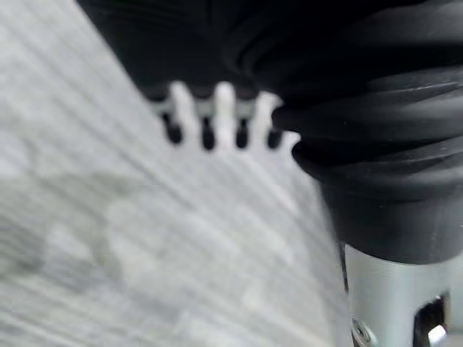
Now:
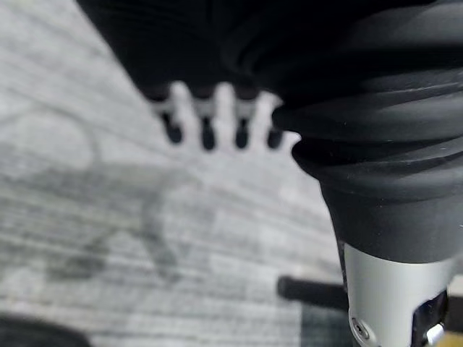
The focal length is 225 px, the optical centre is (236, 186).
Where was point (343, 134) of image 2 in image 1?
on the gripper
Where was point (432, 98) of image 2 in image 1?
on the gripper
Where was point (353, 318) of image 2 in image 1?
on the gripper
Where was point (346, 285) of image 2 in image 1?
on the gripper
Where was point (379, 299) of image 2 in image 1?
on the gripper
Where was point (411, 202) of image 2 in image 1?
on the gripper
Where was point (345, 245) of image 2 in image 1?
on the gripper
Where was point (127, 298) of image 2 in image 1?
out of view
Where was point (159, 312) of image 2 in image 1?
out of view
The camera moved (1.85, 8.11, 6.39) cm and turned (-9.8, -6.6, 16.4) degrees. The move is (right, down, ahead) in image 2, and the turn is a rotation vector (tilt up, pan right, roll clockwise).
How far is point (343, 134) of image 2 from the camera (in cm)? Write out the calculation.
Match in image 1: it moves with the camera, so can't triangulate
Estimated depth ≈ 6.5 cm
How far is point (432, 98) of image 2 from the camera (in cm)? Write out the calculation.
Match in image 1: it moves with the camera, so can't triangulate
Estimated depth ≈ 5.6 cm
